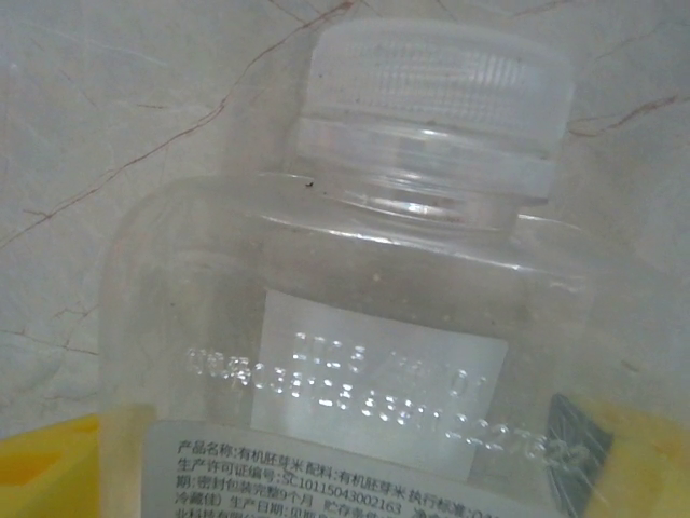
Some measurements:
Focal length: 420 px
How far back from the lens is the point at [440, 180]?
9.0 cm.
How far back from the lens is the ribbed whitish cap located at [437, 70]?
8.6 cm.
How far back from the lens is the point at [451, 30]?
8.7 cm.
